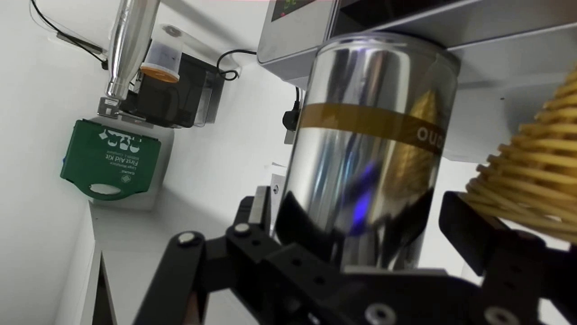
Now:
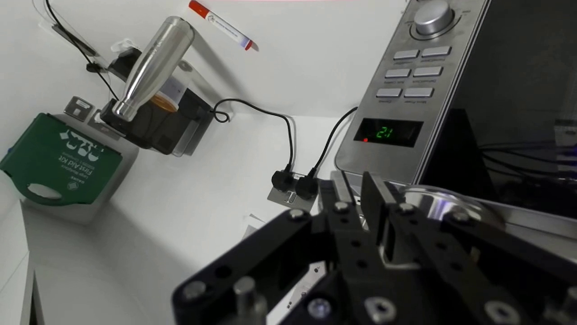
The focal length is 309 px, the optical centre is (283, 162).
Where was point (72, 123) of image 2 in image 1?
[107, 122]
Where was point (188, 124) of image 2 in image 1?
[201, 92]
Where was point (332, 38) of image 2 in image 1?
out of view
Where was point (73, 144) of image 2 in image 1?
[113, 141]
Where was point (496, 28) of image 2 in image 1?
out of view
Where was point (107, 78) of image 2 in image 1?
hidden
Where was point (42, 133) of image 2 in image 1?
[84, 138]
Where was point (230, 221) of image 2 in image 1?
[256, 175]
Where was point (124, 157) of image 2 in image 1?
[162, 142]
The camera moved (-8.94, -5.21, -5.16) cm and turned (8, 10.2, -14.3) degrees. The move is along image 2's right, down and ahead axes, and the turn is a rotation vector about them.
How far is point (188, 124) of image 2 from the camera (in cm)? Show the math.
Match in image 1: (201, 92)
Lens distortion: small
Corrected for the turn = (201, 92) rotated by (-8, -10.2, 14.3) degrees = (158, 108)
Parallax in x = 158 − 188 = -30 px
Pixels from centre = 158 − 283 = -125 px
Depth = (focal length × move right − pixels from centre × move ahead) ÷ parallax = (309 × (-8.94) − (-125) × (-5.16)) ÷ (-30) = (-2762.46 − 645) ÷ (-30) = -3407.46 ÷ (-30) = 113.6 cm
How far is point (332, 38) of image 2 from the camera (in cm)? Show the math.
Match in image 1: out of view, so can't triangulate
Estimated depth ≈ 51.4 cm
